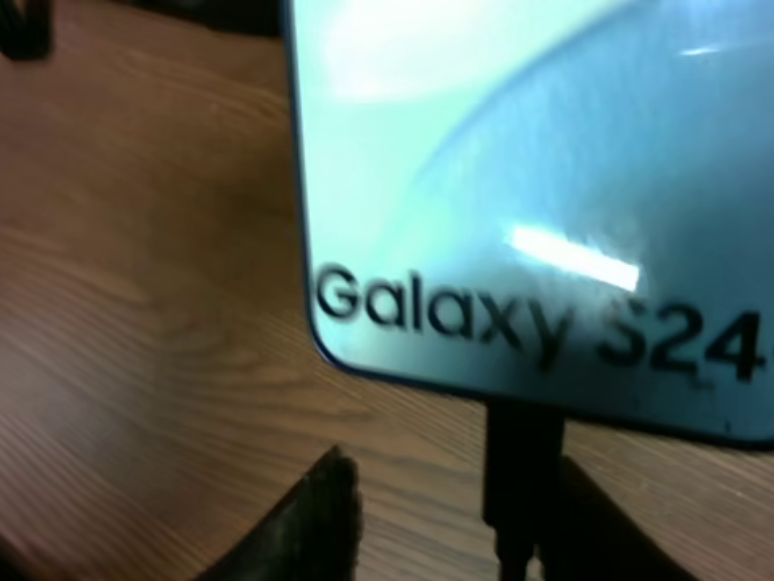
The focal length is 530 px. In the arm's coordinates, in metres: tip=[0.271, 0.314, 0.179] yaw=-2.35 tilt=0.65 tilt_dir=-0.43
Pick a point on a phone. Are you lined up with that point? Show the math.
Phone: pixel (590, 168)
Where the gripper would land if lowered vertically: (551, 414)
Offset right in the picture ≈ 0.025 m
Offset up in the picture ≈ 0.042 m
Picture right, in the arm's axes = (cos(yaw), sin(yaw)) = (cos(-2.35), sin(-2.35)) = (-0.703, -0.711)
Picture up, in the arm's axes = (-sin(yaw), cos(yaw)) = (0.711, -0.703)
Move = offset right × picture right + offset up × picture up = 0.025 × (-0.703, -0.711) + 0.042 × (0.711, -0.703) = (0.012, -0.047) m
New position = tip + move = (0.271, 0.314) + (0.012, -0.047) = (0.283, 0.267) m
Distance to move = √(0.012² + (-0.047)²) = 0.049 m
Lined up (within 0.02 m)? 0.049 ≥ 0.02, so no
